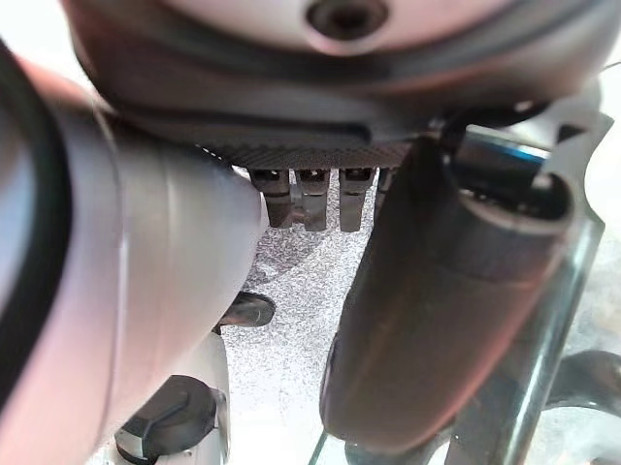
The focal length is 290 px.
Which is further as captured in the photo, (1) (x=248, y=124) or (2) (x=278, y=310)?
(2) (x=278, y=310)

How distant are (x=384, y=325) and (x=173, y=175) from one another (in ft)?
0.206

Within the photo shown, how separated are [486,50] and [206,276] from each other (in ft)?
0.263

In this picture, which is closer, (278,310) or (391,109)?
(391,109)

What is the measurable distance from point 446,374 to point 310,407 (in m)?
0.686

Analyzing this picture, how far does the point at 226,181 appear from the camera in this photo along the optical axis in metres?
0.092

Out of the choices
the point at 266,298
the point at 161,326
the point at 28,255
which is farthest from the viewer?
the point at 266,298

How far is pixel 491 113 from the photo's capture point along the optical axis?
5.2cm

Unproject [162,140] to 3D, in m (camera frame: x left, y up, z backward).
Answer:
(0.038, 0.024, -0.068)

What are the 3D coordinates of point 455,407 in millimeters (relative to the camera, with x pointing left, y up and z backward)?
(-36, -46, -82)

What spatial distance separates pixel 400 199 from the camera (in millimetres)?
62

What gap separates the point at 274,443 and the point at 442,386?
0.751 m

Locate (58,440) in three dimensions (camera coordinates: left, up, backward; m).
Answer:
(0.050, -0.037, -0.054)

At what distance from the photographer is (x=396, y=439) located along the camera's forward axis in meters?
0.094

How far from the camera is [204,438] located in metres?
0.267

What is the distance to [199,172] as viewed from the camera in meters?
0.078

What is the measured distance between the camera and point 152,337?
6.9 cm

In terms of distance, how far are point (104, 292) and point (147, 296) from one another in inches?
0.40

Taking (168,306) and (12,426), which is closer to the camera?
(12,426)

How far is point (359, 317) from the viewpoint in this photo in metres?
0.079

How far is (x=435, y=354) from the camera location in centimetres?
7.0

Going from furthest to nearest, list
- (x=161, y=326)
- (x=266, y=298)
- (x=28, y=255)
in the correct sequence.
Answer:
(x=266, y=298) > (x=161, y=326) > (x=28, y=255)

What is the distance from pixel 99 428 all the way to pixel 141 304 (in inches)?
1.13
